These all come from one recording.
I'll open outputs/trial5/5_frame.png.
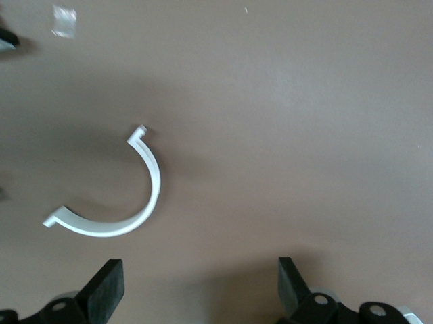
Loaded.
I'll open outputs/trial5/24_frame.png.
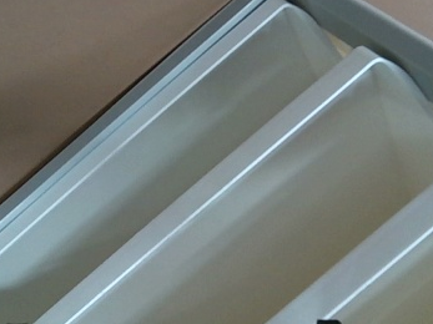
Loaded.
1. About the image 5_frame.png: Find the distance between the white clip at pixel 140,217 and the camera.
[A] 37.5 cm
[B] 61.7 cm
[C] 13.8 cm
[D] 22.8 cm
A
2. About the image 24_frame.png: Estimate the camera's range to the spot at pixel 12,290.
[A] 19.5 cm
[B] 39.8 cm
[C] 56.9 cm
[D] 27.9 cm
D
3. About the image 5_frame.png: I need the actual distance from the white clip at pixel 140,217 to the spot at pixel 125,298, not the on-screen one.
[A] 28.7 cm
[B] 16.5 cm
B
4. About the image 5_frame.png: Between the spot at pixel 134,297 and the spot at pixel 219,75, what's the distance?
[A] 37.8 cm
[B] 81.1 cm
A
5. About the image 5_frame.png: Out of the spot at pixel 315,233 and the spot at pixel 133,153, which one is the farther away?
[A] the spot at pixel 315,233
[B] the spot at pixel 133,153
A
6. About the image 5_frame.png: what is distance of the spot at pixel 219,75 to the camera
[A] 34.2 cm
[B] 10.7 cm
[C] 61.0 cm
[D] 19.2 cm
A
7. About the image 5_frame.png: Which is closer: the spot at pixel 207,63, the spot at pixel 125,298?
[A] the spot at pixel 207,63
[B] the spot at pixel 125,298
A
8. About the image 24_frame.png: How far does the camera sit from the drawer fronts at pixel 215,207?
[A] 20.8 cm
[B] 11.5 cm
A
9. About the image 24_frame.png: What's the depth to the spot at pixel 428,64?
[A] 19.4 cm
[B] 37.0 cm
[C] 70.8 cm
A
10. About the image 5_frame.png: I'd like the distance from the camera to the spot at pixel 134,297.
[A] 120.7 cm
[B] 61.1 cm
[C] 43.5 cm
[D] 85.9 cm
C
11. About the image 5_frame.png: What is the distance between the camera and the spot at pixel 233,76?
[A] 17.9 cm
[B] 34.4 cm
B
